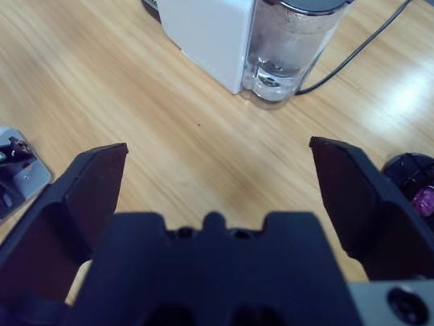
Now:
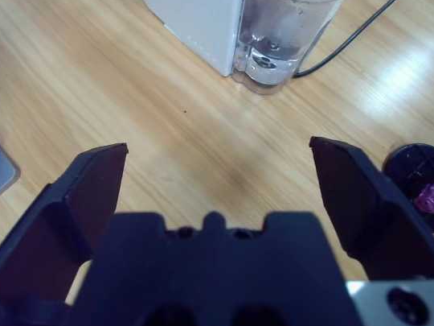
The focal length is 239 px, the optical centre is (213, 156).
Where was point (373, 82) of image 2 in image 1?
[369, 98]
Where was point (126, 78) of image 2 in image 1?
[147, 96]
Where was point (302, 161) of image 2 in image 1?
[305, 169]
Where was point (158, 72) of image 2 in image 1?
[175, 91]
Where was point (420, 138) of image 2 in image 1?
[415, 148]
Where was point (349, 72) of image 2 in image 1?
[346, 90]
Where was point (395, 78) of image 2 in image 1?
[390, 94]
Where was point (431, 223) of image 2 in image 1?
[429, 224]
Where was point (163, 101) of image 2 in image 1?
[180, 115]
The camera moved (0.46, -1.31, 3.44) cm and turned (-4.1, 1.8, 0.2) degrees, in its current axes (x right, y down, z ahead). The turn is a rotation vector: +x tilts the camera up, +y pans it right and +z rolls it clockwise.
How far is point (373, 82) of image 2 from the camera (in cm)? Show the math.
Match in image 1: (369, 98)
Lens distortion: small
With the camera's turn undone = (369, 98) rotated by (4.1, -1.8, -0.2) degrees = (361, 80)
Shift in x = 361 - 373 = -12 px
Pixels from centre = 361 - 213 = 148 px
Depth = (focal length * move right - pixels from centre * move ahead) / shift = (239 * 0.46 - 148 * 3.44) / (-12) = (109.94 - 509.12) / (-12) = -399.18 / (-12) = 33.3 cm
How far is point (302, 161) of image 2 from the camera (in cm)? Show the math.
Match in image 1: (305, 169)
Lens distortion: small
With the camera's turn undone = (305, 169) rotated by (4.1, -1.8, -0.2) degrees = (296, 152)
Shift in y = 152 - 161 = -9 px, too small to triangulate
Estimated depth ~ 30.1 cm
